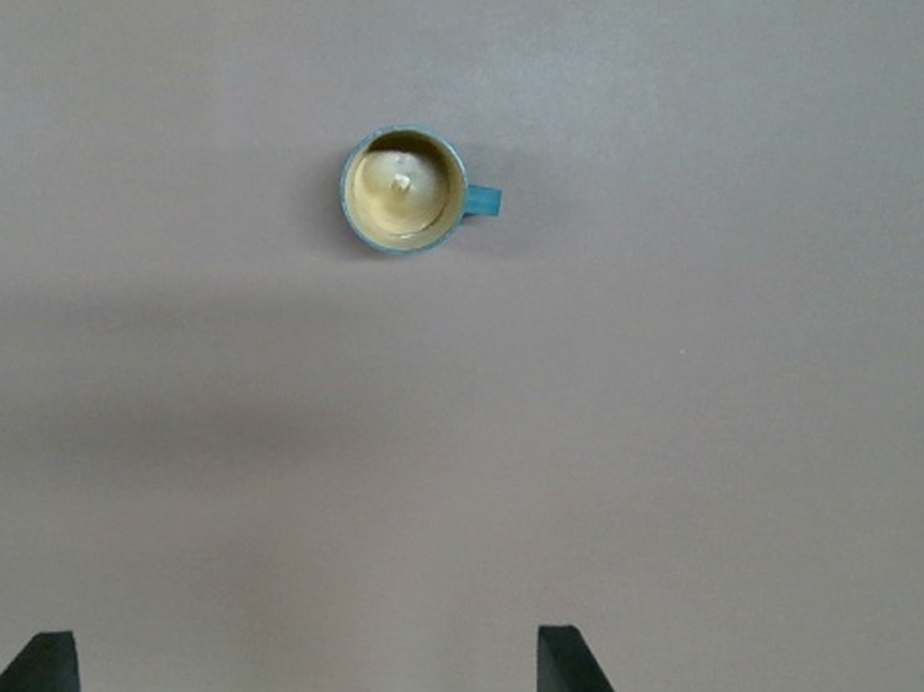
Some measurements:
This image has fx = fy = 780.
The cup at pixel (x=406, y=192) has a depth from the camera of 58 cm.
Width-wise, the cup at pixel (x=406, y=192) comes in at 9 cm.
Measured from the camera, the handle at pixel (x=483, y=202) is 56 cm away.
